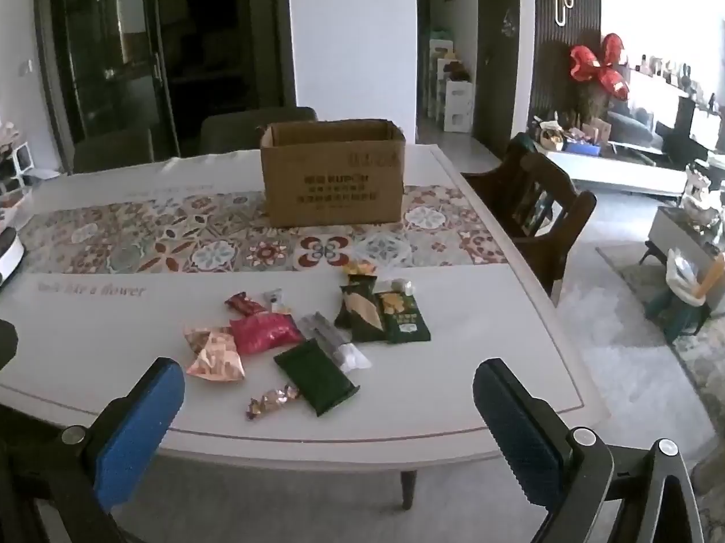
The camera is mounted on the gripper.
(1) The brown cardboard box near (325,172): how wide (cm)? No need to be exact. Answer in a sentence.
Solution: To fit around the brown cardboard box near (325,172), the fingers should spread 22cm.
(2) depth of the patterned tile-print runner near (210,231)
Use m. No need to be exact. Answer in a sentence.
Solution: The z-distance from the camera to the patterned tile-print runner near (210,231) is 0.62m.
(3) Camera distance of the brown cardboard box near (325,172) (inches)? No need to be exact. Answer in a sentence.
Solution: The range from the camera to the brown cardboard box near (325,172) is 22in.
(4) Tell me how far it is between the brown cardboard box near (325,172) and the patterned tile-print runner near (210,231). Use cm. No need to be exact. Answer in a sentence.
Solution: The estimated distance from the patterned tile-print runner near (210,231) to the brown cardboard box near (325,172) is 24cm.
